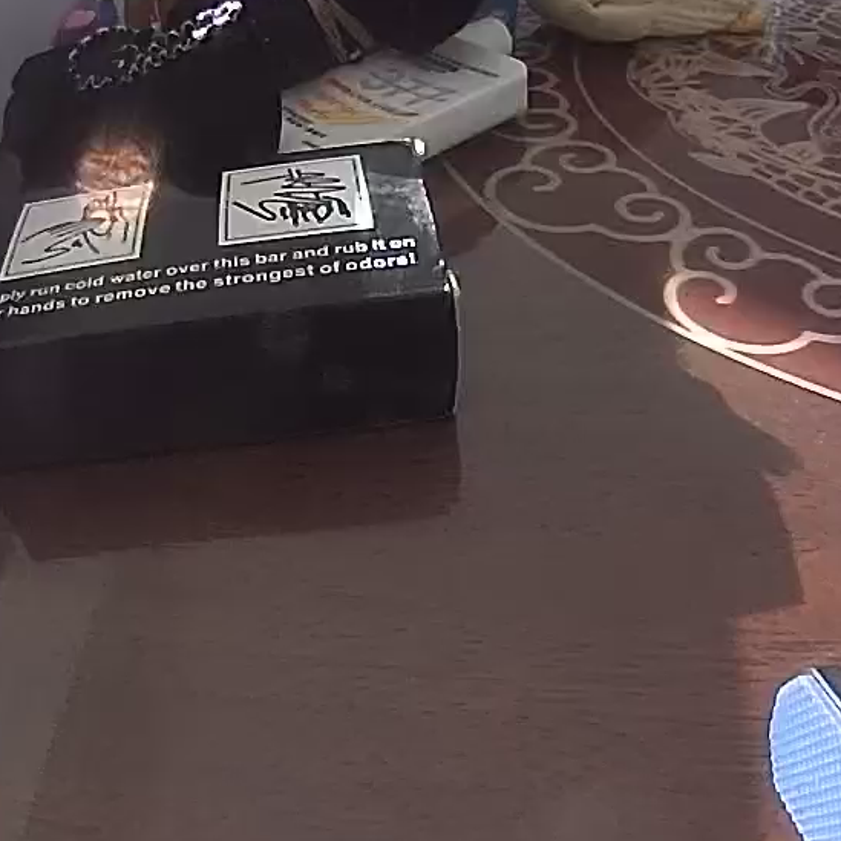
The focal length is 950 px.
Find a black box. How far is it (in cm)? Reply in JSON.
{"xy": [150, 317], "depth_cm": 16.9}
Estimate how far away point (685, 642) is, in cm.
15.2
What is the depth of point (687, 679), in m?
0.148
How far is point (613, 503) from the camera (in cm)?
17.5
